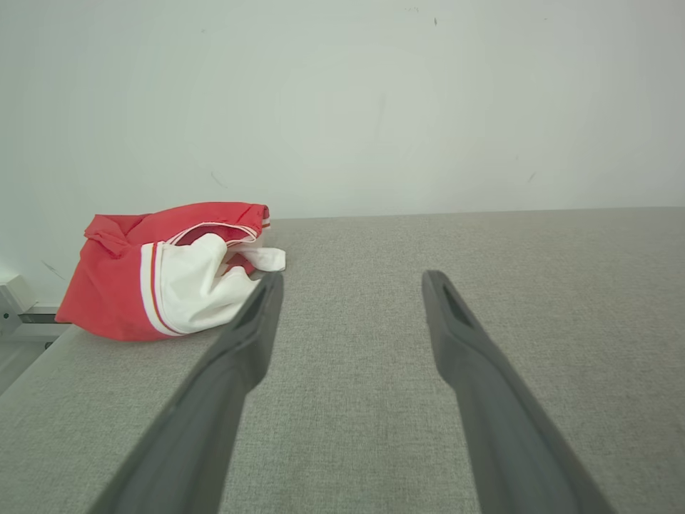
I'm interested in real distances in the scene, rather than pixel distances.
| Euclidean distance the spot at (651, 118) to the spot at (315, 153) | 56.9 cm. |
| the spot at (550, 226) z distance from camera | 41.7 cm. |
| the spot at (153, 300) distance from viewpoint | 28.0 cm. |
